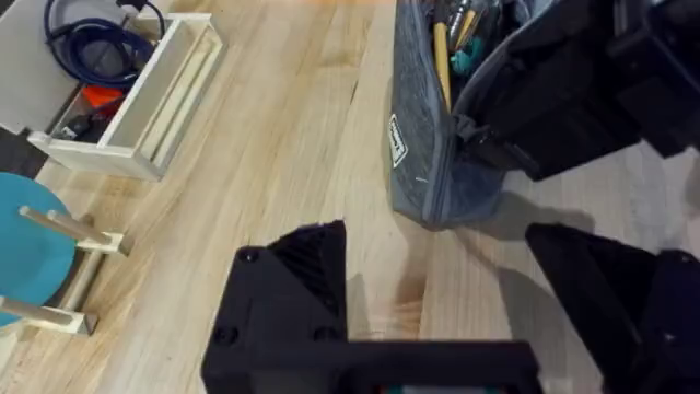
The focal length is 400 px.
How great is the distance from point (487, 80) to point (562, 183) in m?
0.11

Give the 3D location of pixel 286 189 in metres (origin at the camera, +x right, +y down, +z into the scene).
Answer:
(-0.053, -0.010, 0.347)

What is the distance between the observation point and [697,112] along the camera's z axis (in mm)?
140

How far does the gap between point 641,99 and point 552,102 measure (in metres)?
0.03

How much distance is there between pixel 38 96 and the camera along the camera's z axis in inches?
14.43

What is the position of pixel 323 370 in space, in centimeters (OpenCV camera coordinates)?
(-0.6, 4.0, 9.5)

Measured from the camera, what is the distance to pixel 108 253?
341 millimetres

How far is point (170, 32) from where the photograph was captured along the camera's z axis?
16.35 inches

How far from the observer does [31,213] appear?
0.30 metres

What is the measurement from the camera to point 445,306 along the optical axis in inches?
10.89

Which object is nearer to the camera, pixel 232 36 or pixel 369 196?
pixel 369 196

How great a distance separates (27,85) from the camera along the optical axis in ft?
1.18

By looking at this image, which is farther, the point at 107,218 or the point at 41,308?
the point at 107,218

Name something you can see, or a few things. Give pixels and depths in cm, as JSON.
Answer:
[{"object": "white tray", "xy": [142, 99], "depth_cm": 38.6}, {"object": "bag", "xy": [421, 142], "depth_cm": 26.4}]

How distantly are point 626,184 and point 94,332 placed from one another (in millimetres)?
424

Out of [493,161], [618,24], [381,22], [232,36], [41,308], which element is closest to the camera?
[618,24]

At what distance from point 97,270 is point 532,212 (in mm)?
359

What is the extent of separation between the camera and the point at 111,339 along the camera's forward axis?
0.31m
